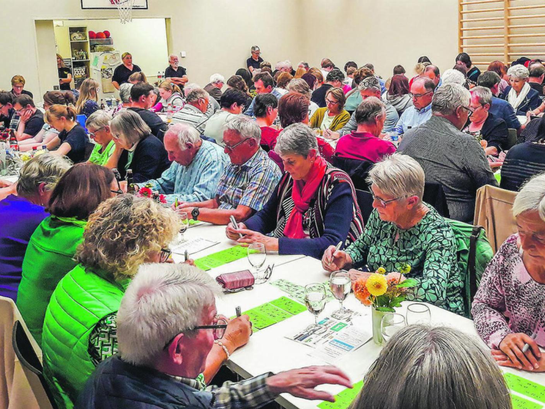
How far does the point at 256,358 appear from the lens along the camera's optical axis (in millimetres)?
2151

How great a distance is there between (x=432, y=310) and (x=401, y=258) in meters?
0.41

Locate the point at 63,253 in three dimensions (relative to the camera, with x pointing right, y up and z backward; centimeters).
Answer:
(-85, -20, -255)

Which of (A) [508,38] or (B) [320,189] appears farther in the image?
(A) [508,38]

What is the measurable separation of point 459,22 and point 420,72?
11.4 ft

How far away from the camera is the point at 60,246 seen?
2.56 m

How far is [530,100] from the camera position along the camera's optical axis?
797 centimetres

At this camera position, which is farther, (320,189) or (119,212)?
(320,189)

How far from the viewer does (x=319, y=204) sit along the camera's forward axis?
345 centimetres

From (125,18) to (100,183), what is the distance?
11746 mm

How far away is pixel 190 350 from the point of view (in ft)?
5.44

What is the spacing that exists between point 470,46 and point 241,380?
1199cm

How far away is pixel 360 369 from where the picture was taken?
2016mm

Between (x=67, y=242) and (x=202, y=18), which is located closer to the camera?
(x=67, y=242)

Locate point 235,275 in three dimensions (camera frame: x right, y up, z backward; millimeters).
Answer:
(-168, -323, -2809)

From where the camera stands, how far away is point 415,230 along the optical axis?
106 inches

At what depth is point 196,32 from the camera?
48.9 feet

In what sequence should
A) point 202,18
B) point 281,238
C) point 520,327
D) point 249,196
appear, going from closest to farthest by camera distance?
point 520,327 < point 281,238 < point 249,196 < point 202,18

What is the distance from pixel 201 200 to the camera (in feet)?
14.5

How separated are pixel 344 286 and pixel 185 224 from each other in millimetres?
1642

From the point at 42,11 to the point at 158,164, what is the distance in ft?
31.5

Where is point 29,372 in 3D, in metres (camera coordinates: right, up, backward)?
(-0.78, -0.54, -2.02)

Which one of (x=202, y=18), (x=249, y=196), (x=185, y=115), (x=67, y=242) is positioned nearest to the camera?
(x=67, y=242)
